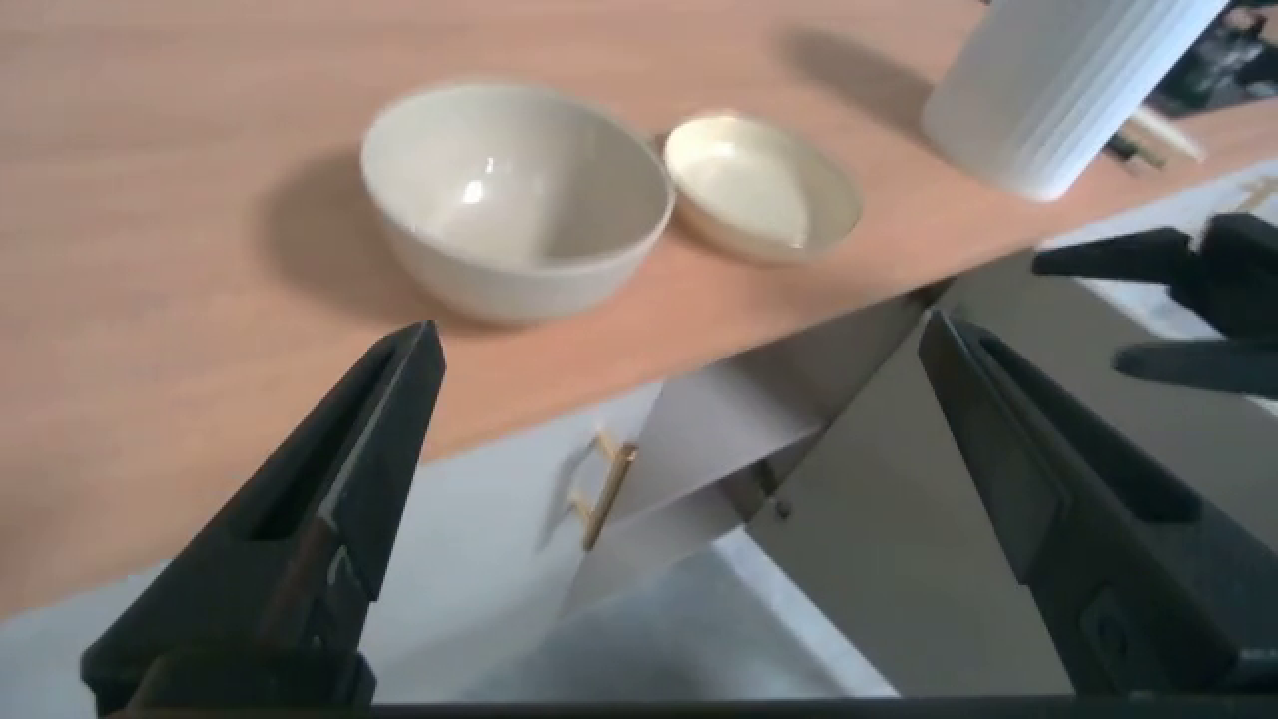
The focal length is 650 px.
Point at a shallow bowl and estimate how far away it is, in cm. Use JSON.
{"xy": [761, 184], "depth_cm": 40.6}
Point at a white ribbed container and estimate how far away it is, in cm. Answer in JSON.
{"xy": [1067, 80], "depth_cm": 41.4}
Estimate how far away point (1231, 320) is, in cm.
28.2
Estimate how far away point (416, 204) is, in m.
0.286
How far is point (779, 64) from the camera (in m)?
0.554
